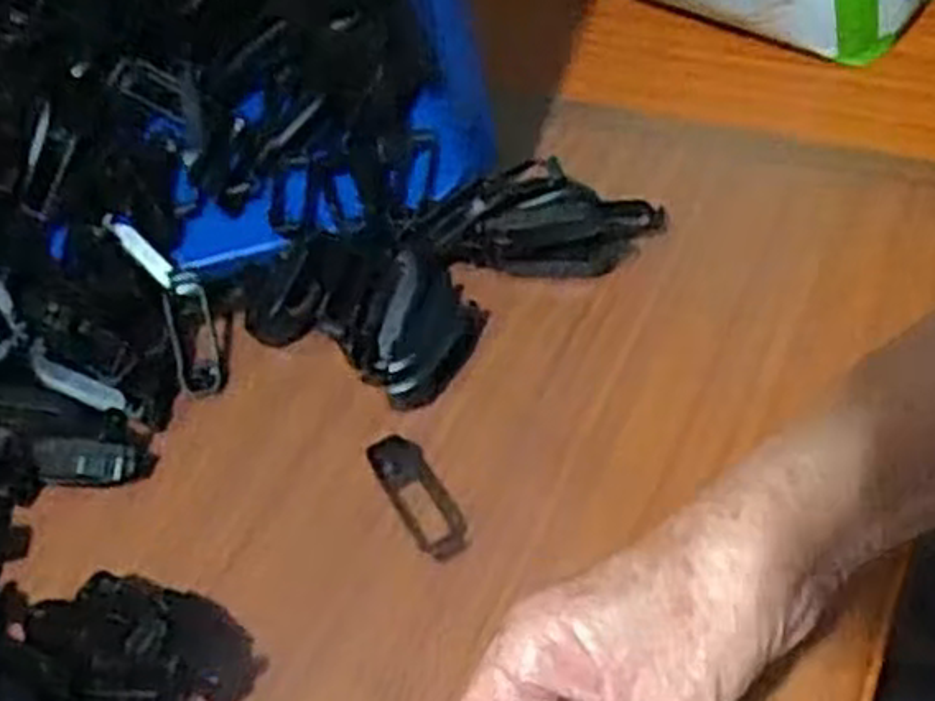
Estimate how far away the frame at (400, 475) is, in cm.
43.7
